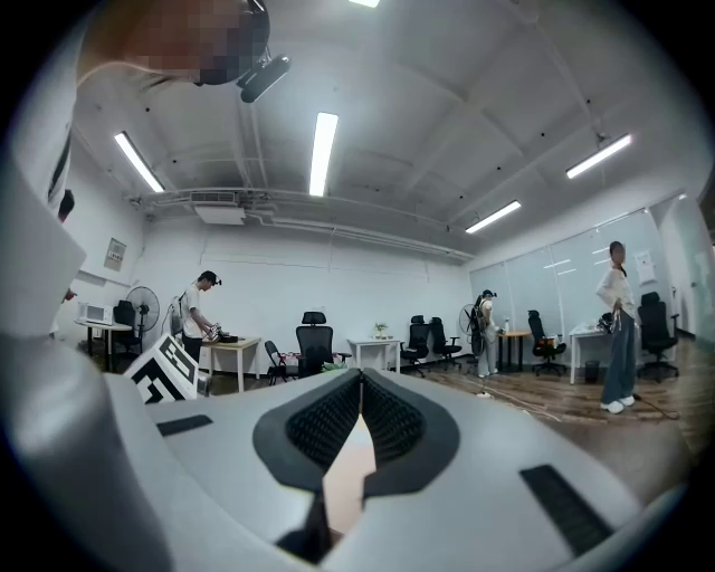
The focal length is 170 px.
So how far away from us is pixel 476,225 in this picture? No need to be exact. 278 cm.
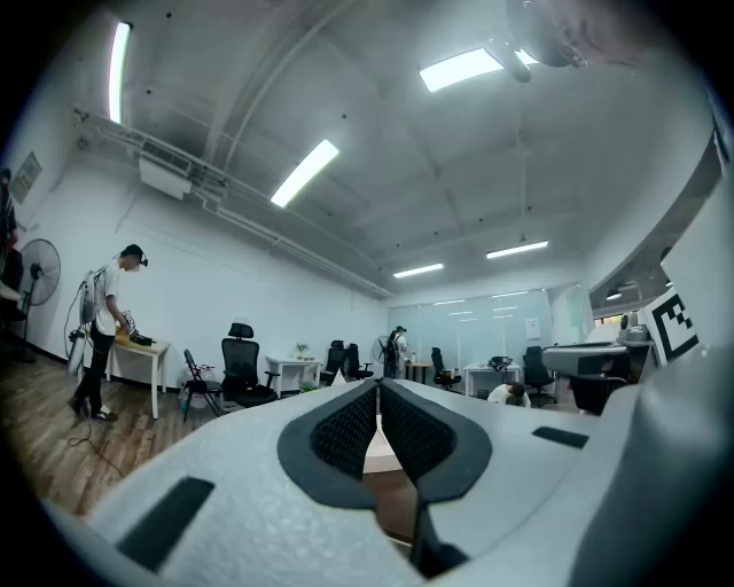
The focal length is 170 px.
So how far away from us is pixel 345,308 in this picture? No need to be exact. 441 cm.
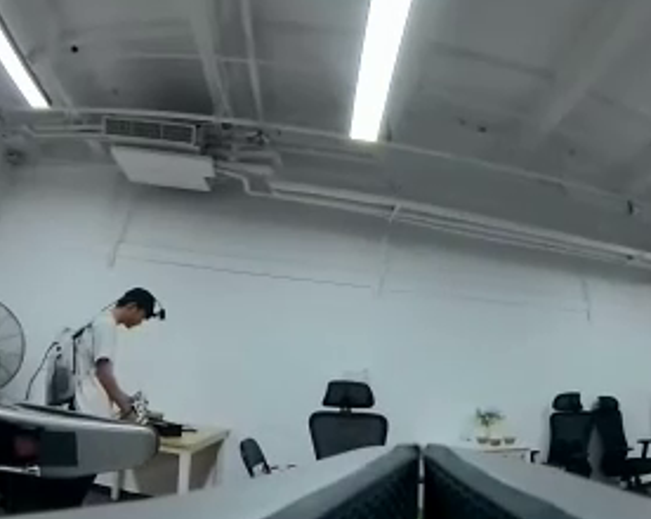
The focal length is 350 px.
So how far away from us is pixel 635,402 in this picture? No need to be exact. 282 cm.
